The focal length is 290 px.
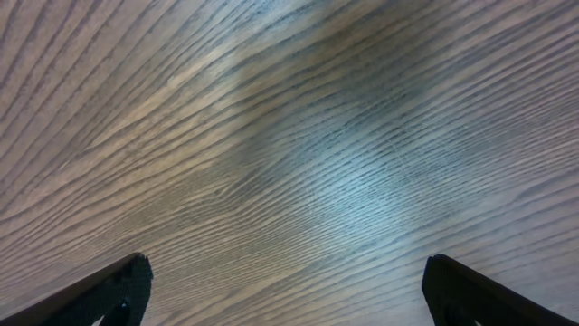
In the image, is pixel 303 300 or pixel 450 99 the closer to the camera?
pixel 450 99

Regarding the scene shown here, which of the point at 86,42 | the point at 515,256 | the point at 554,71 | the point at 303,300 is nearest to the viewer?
the point at 554,71

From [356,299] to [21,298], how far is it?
351mm

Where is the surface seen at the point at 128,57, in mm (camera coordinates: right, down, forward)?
(-88, -58, 163)

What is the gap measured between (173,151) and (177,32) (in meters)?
0.074

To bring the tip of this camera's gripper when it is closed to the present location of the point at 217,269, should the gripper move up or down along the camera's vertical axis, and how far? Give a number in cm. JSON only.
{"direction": "down", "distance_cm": 5.6}

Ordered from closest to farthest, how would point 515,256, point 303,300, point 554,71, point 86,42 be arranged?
point 554,71 → point 86,42 → point 515,256 → point 303,300

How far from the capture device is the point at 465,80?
147mm

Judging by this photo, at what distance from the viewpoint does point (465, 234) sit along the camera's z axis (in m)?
0.195

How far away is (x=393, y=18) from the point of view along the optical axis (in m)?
0.137

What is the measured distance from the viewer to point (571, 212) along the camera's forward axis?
0.177m

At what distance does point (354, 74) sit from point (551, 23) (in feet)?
0.288

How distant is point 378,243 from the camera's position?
0.209m

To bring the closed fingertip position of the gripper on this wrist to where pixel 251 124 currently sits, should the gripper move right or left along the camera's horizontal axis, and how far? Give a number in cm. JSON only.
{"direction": "left", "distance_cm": 2.0}

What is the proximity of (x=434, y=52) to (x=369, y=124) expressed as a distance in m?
0.047

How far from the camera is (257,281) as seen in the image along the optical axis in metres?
0.248

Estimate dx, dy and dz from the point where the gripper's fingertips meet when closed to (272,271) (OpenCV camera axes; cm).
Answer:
(-1.1, 5.4, 14.3)

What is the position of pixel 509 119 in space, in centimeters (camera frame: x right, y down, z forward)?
(11.8, -2.2, 15.4)

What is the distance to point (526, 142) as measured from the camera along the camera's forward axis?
0.159 metres

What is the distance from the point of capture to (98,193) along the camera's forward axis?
0.219 m

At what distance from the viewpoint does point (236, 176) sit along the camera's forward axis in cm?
19.4

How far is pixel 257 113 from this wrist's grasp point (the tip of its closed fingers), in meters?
0.099

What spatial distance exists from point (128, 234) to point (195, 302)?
9.3cm

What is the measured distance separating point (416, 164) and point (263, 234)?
0.117 metres

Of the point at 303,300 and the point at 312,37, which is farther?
the point at 303,300

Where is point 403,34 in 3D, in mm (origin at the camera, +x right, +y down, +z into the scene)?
(56, -61, 140)
